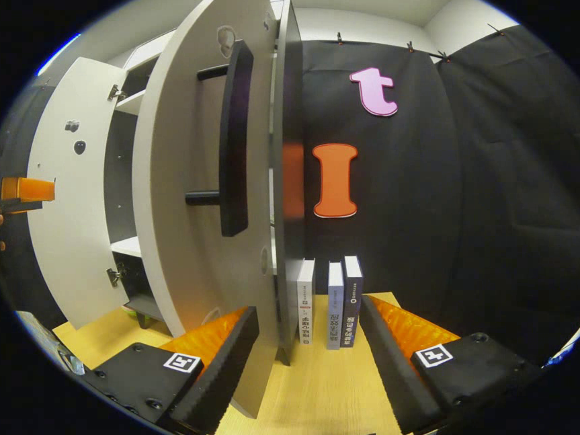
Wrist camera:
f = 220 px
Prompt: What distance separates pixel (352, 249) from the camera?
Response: Maybe 0.829 metres.

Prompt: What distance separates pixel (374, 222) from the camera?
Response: Maybe 0.796 metres.

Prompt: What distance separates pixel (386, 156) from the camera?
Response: Maybe 0.748 metres.

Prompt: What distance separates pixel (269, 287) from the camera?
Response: Maybe 0.338 metres.

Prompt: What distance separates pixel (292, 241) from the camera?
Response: Maybe 0.410 metres.

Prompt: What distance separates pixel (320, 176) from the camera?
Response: Maybe 0.797 metres.

